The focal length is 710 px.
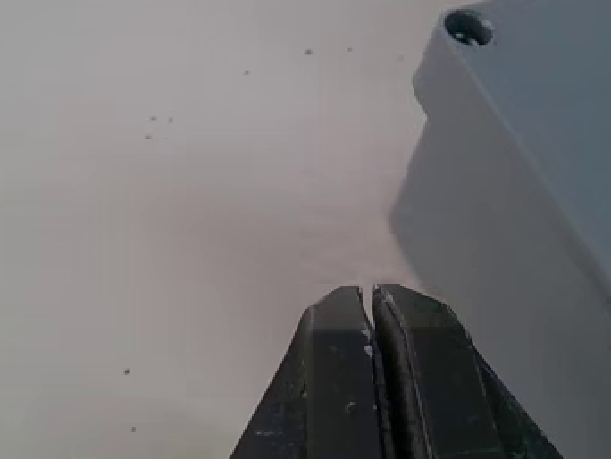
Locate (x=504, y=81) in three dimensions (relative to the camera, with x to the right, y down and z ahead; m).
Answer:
(0.030, -0.022, 0.107)

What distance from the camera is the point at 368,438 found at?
63mm

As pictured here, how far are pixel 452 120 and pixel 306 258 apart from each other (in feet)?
0.149

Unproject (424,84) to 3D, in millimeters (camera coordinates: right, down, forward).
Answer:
(20, -25, 121)

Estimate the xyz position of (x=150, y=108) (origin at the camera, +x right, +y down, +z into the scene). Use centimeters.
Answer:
(-3.5, -2.7, 16.1)

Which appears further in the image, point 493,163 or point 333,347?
point 493,163

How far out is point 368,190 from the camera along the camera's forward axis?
0.158 m

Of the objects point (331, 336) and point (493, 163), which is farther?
point (493, 163)

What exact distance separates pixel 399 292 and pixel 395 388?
18 millimetres

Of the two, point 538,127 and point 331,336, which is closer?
point 331,336

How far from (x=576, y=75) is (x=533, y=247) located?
2.8 cm

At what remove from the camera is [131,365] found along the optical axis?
0.429ft

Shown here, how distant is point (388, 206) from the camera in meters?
0.157

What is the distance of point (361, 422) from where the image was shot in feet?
0.212

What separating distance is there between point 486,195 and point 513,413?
0.052 meters

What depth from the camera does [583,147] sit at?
0.341ft

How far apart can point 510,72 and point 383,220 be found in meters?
0.053

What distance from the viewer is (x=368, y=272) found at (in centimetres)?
14.8

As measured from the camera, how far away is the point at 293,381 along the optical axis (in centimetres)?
7.3

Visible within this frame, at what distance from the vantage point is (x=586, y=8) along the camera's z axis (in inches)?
4.66

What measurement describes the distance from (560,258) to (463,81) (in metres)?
0.031
